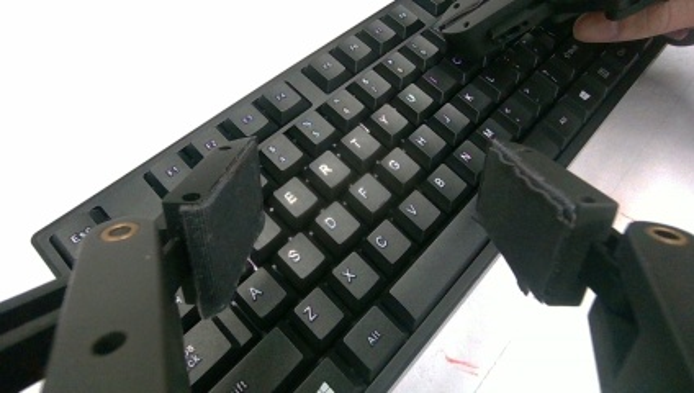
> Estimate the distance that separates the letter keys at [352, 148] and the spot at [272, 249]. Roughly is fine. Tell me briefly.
Best guess: 5 cm.
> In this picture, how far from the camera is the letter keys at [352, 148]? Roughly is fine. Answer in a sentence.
It's about 15 cm away.
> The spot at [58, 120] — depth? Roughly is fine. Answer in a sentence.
That's 17 cm.
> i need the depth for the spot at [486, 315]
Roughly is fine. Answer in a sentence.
I'd estimate 15 cm.
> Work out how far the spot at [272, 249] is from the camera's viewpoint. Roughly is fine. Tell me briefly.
13 cm from the camera.
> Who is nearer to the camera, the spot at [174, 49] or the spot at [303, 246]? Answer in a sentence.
That's the spot at [303, 246].
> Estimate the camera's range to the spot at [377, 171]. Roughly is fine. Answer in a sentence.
It's 15 cm away.
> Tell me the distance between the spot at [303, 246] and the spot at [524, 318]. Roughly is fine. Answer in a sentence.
That's roughly 10 cm.
